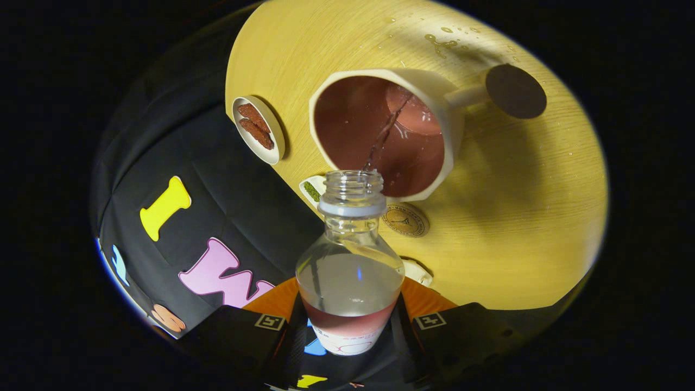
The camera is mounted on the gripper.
farther from camera (the surface at (330, 239) vs the round brown coaster at (406, 220))	the round brown coaster at (406, 220)
farther target (the surface at (279, 133), the surface at (301, 277))	the surface at (279, 133)
estimated 3D distance, the round brown coaster at (406, 220) to the surface at (418, 229)	0.03 meters
the surface at (225, 131) depth (from camera)	0.54 meters
distance from camera to the surface at (276, 117)	0.29 meters
